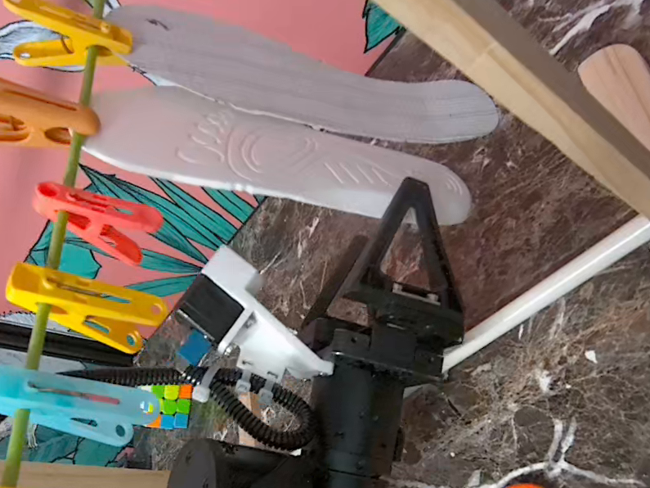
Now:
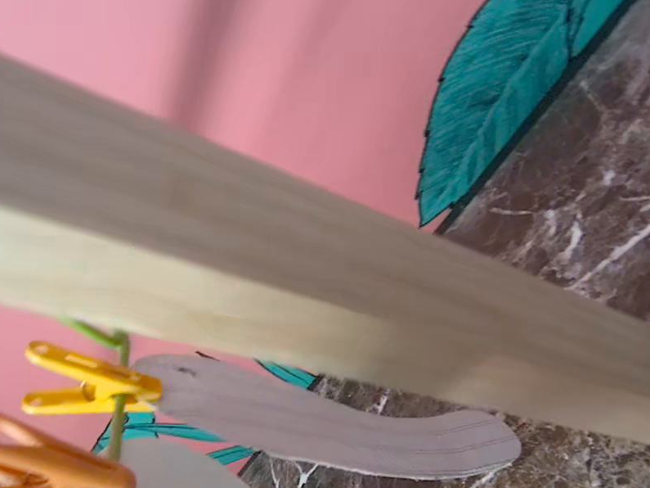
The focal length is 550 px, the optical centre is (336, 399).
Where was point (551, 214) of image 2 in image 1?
hidden
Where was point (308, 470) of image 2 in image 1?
hidden
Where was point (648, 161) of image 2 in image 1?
out of view
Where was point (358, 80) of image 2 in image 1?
out of view
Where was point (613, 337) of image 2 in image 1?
out of view
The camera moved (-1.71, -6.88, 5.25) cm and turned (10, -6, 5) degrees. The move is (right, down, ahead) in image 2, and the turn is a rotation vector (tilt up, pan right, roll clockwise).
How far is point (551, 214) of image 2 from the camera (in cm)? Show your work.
Match in image 1: hidden, so can't triangulate
Depth by eye ≈ 37.8 cm
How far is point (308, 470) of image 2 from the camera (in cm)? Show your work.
Match in image 1: hidden, so can't triangulate
Depth by eye ≈ 62.3 cm
